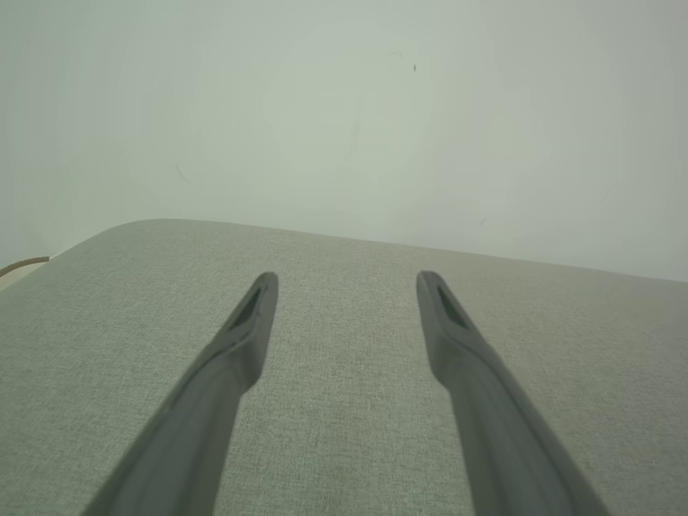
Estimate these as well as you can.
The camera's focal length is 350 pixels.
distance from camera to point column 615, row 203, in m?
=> 0.652m.
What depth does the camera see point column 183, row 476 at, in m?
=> 0.054m.
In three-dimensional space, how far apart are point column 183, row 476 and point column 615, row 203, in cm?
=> 82.3cm.
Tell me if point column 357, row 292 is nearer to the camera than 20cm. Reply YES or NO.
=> NO.
